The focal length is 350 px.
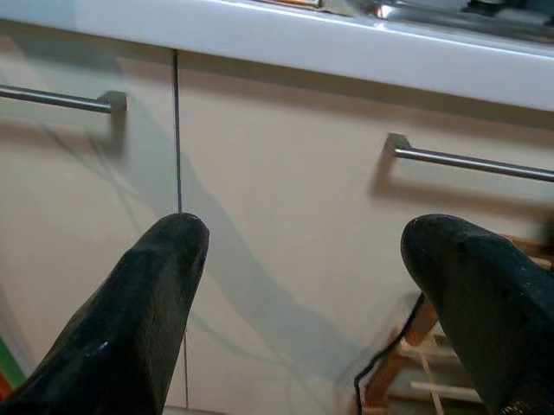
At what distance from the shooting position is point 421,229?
0.309ft

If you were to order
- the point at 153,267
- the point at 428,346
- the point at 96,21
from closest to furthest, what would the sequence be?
the point at 153,267
the point at 96,21
the point at 428,346

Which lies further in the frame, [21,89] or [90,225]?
[90,225]

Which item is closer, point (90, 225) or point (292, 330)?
point (90, 225)

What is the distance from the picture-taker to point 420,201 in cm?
33.6

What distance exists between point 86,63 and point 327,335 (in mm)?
425

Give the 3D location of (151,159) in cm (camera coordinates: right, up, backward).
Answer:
(-12.0, 4.3, -33.6)

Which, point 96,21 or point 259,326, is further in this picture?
point 259,326

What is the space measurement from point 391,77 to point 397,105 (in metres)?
0.031

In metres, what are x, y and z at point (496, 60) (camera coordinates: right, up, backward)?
(0.156, 0.102, -0.248)

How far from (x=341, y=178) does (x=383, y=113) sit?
7.1cm

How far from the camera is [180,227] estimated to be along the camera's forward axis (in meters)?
0.088

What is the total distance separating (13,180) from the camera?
0.364 m

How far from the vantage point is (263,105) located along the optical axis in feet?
0.961

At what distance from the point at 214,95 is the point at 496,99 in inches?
8.65

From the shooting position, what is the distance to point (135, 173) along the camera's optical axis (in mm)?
347

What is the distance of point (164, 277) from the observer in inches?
2.74

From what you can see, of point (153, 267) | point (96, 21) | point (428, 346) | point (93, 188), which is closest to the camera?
point (153, 267)

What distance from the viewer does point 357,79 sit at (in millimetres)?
272

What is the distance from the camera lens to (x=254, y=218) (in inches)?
14.53

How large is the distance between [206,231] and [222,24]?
0.649 ft

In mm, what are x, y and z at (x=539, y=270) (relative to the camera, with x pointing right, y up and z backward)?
(51, -13, -68)

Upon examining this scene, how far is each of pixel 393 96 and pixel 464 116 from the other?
0.061 m
